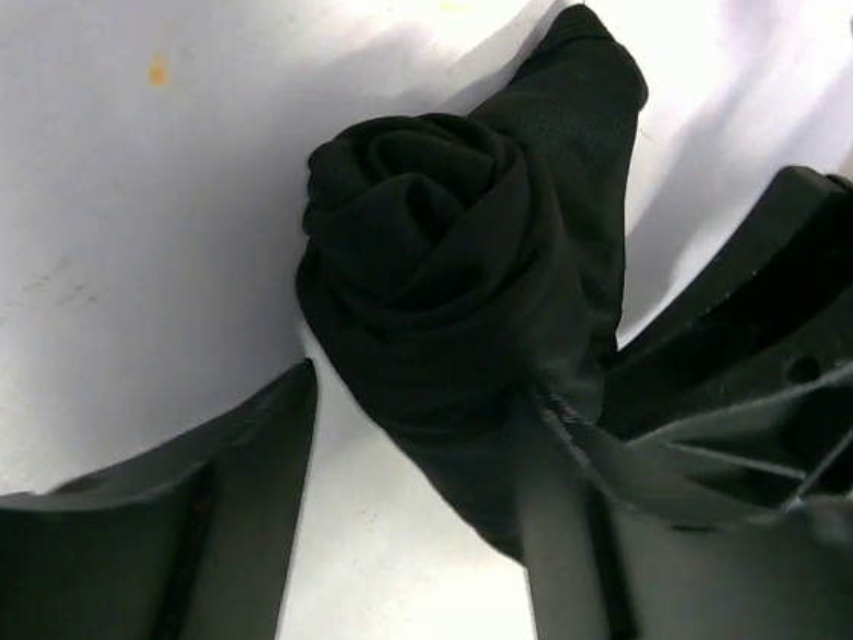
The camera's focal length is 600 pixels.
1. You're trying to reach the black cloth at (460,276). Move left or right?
Right, as far as I can tell.
